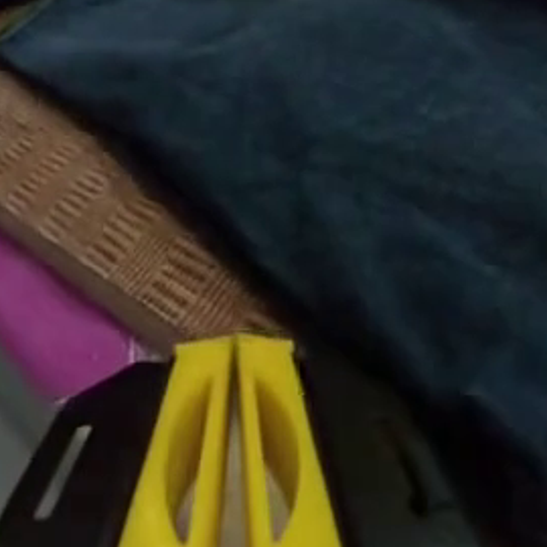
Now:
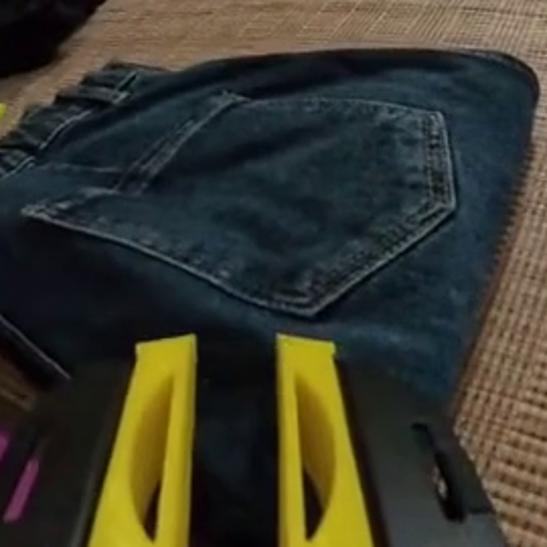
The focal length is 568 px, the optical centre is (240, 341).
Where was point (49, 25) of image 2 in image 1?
out of view
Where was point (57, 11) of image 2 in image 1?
out of view
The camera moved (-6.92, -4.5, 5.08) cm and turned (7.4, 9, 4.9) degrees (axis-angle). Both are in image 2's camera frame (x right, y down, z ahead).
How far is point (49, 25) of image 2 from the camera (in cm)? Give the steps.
Match in image 1: out of view, so can't triangulate
Depth ≈ 64.3 cm
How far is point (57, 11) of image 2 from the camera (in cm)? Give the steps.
Match in image 1: out of view, so can't triangulate
Depth ≈ 62.8 cm
